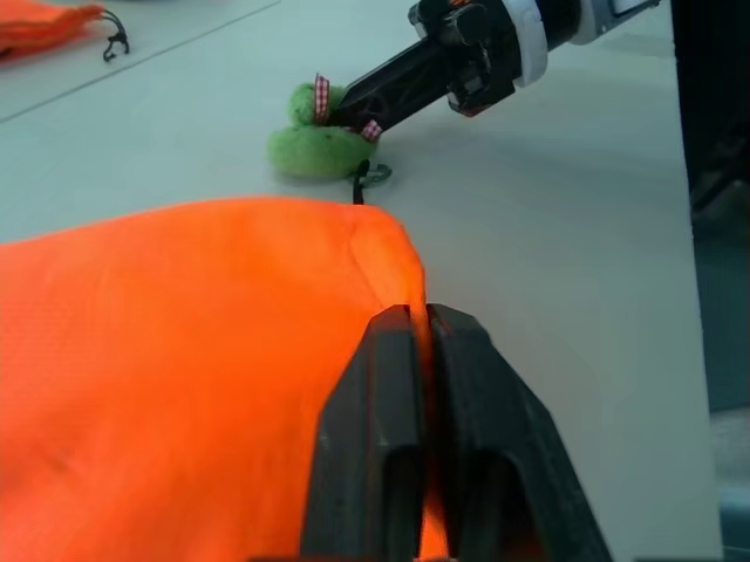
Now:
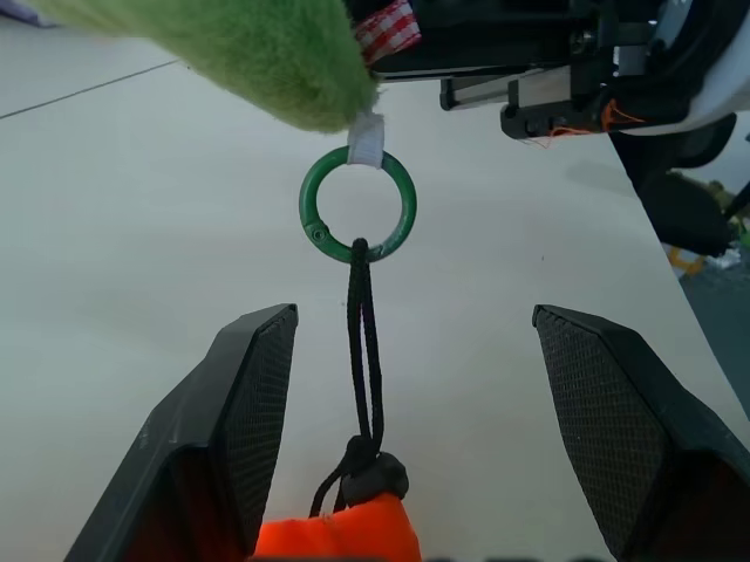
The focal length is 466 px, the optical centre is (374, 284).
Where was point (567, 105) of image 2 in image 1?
moved
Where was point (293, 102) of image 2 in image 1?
on the gripper
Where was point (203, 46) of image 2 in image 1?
moved
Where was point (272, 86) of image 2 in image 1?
on the gripper
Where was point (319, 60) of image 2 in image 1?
on the gripper
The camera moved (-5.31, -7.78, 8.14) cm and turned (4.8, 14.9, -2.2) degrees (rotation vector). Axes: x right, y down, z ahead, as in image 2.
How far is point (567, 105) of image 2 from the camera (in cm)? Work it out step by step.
In image 1: it moved, so can't triangulate
Depth by eye: about 10.9 cm
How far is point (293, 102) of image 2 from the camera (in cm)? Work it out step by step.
In image 1: it moves with the camera, so can't triangulate
Depth by eye: about 7.3 cm
